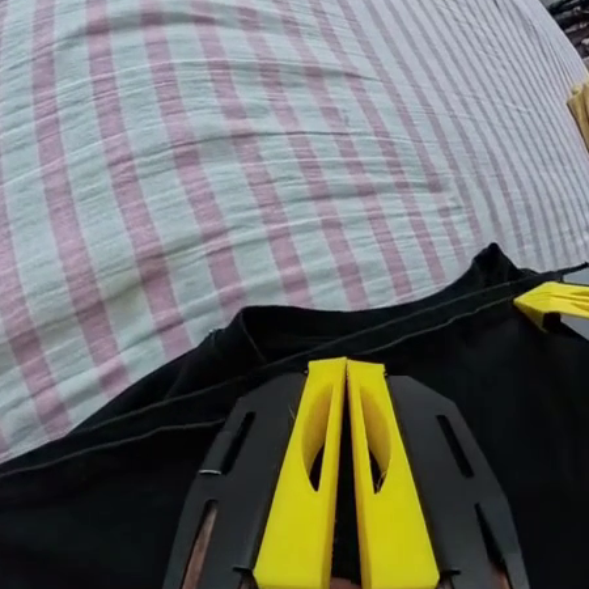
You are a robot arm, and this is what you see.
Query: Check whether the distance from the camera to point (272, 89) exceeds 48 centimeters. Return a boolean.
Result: False
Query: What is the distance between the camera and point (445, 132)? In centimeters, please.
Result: 32 centimeters.
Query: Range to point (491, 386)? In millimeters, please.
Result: 259 millimeters.
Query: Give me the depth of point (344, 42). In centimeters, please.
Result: 30 centimeters.
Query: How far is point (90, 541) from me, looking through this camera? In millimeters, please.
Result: 139 millimeters.
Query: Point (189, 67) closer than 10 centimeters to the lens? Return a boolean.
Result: False
